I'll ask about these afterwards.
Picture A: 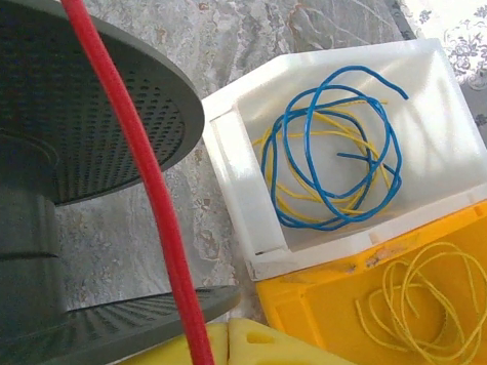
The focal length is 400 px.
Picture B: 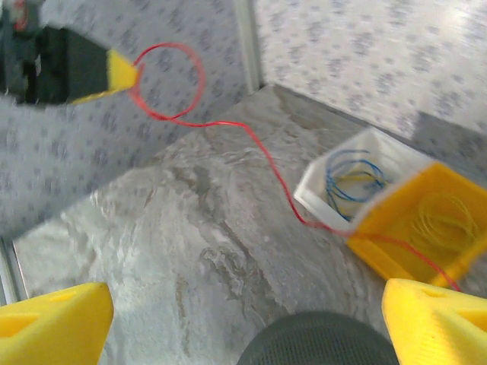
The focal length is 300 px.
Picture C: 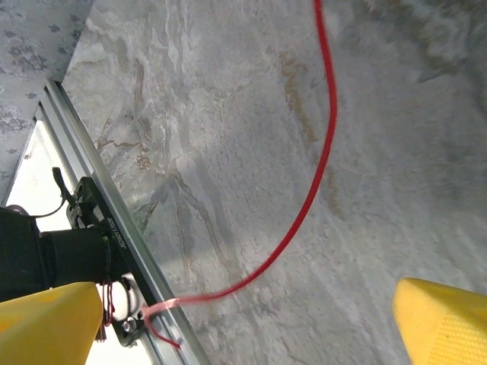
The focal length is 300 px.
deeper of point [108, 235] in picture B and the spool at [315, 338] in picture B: Point [108, 235] in picture B.
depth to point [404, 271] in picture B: 380 millimeters.
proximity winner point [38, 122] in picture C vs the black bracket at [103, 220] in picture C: The black bracket at [103, 220] in picture C.
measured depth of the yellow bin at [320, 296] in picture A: 292 millimeters.
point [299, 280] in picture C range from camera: 201 millimeters.
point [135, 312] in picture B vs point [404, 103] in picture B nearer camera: Point [135, 312] in picture B.
